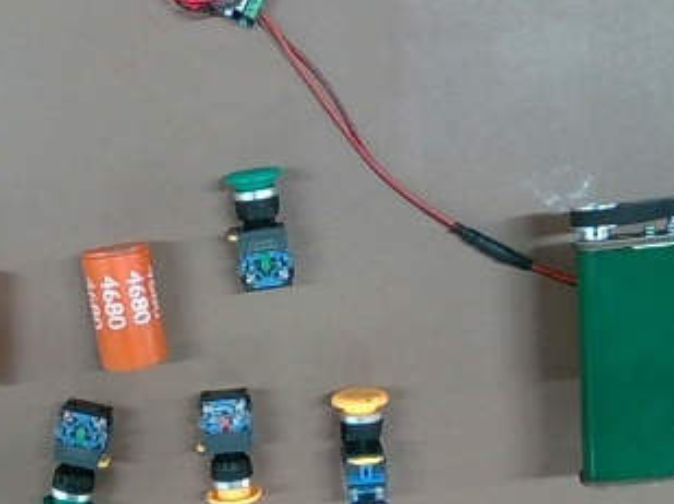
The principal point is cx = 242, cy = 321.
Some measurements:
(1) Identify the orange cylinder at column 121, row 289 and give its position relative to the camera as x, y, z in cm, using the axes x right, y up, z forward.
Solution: -7.8, 2.1, 54.8
